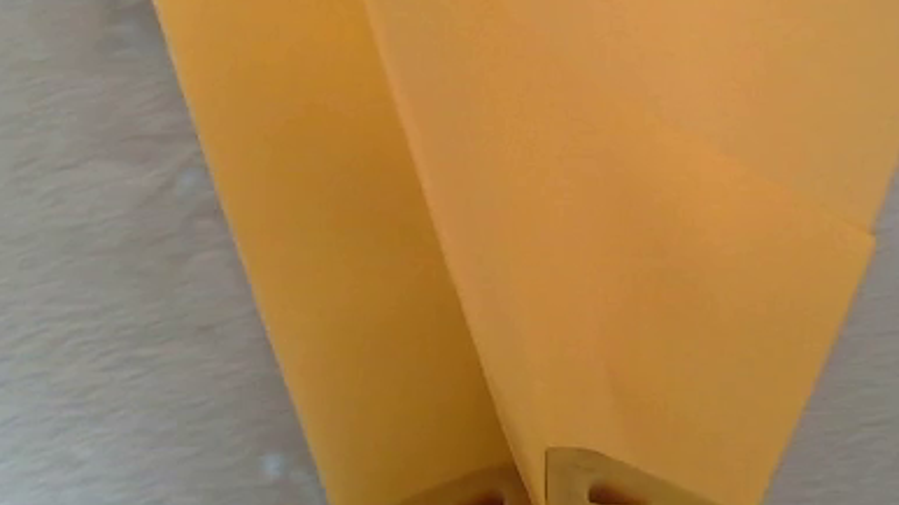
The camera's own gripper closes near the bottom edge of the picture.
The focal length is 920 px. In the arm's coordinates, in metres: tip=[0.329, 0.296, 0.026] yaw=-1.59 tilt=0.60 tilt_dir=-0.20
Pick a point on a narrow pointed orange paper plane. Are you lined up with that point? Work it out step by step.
Narrow pointed orange paper plane: pixel (618, 31)
Going straight down, the gripper lands at: (539, 474)
Gap right in the image ≈ 0.009 m
Gap up in the image ≈ 0.051 m
Image right, in the arm's axes = (cos(yaw), sin(yaw)) = (cos(-1.59), sin(-1.59)) = (-0.019, -1.000)
Image up, in the arm's axes = (-sin(yaw), cos(yaw)) = (1.000, -0.019)
Move = gap right × image right + gap up × image up = 0.009 × (-0.019, -1.000) + 0.051 × (1.000, -0.019) = (0.051, -0.010) m
New position = tip + move = (0.329, 0.296) + (0.051, -0.010) = (0.380, 0.286) m
Length of the move = √(0.051² + (-0.010)²) = 0.052 m
Lined up (within 0.02 m)? 0.052 ≥ 0.02, so no
